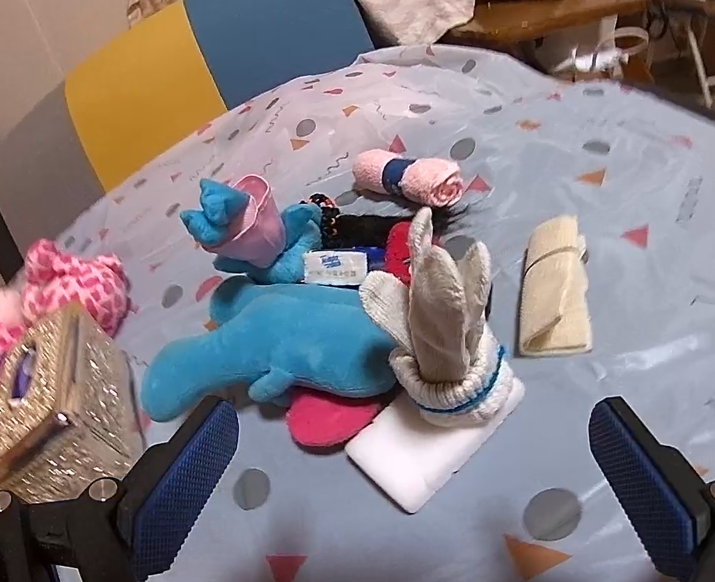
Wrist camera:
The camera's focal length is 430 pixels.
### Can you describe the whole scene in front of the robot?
A pile of soft items, including a blue plush toy, a knitted glove and a flat white object, sits on a table covered with a patterned plastic sheet. Rolled cloths lie near the pile, and a glittery box and a pink patterned bundle are at the left. The two jaws of an open gripper reach in from the bottom corners.

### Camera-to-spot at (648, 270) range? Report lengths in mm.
258 millimetres

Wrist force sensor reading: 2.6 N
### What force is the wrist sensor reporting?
The wrist sensor is reporting a force of 2.6 N.

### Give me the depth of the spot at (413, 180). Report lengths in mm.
394 millimetres

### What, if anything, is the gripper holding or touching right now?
The gripper is not holding anything; its jaws are open and empty.

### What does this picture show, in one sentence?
It shows an open gripper facing a cluster of plush, cloth and other small items on a covered table.

